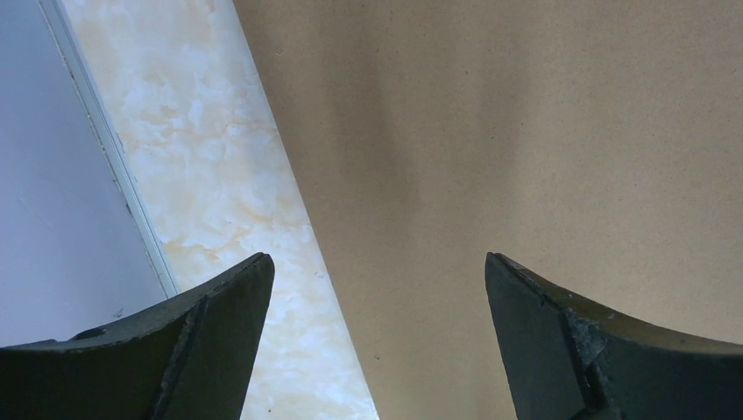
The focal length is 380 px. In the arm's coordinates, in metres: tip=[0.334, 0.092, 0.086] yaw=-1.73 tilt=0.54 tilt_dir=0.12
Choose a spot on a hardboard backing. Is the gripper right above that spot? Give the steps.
Hardboard backing: at (514, 127)
Going straight down, the gripper lands at: (397, 203)
Gap right in the picture ≈ 0.057 m
Gap up in the picture ≈ 0.044 m
Picture right, in the arm's axes = (cos(yaw), sin(yaw)) = (cos(-1.73), sin(-1.73)) = (-0.159, -0.987)
Picture up, in the arm's axes = (-sin(yaw), cos(yaw)) = (0.987, -0.159)
Move = gap right × picture right + gap up × picture up = 0.057 × (-0.159, -0.987) + 0.044 × (0.987, -0.159) = (0.034, -0.063) m
Target = tip + move = (0.334, 0.092) + (0.034, -0.063) = (0.368, 0.029) m
Distance to move = √(0.034² + (-0.063)²) = 0.072 m
Lined up (within 0.02 m)? 0.072 ≥ 0.02, so no
